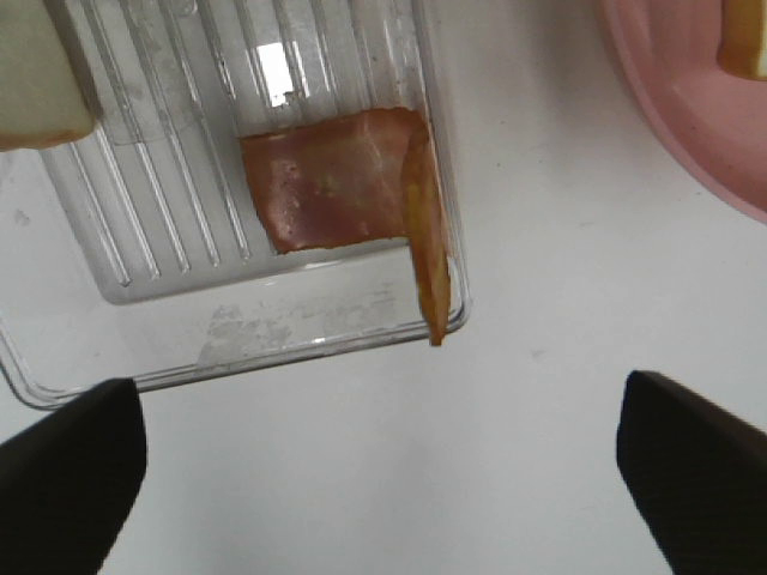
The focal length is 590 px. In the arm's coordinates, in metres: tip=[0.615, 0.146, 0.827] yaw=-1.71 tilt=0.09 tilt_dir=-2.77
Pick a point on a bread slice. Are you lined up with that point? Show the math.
Bread slice: at (43, 110)
Spot straight below the gripper: (366, 242)
Gap right in the picture ≈ -0.089 m
Gap up in the picture ≈ 0.045 m
Picture right, in the arm's axes = (cos(yaw), sin(yaw)) = (cos(-1.71), sin(-1.71)) = (-0.139, -0.990)
Picture up, in the arm's axes = (-sin(yaw), cos(yaw)) = (0.990, -0.139)
Move = gap right × picture right + gap up × picture up = -0.089 × (-0.139, -0.990) + 0.045 × (0.990, -0.139) = (0.057, 0.082) m
Target = tip + move = (0.615, 0.146) + (0.057, 0.082) = (0.672, 0.228) m
Length of the move = √(0.057² + 0.082²) = 0.100 m
Lined up (within 0.02 m)? 0.100 ≥ 0.02, so no
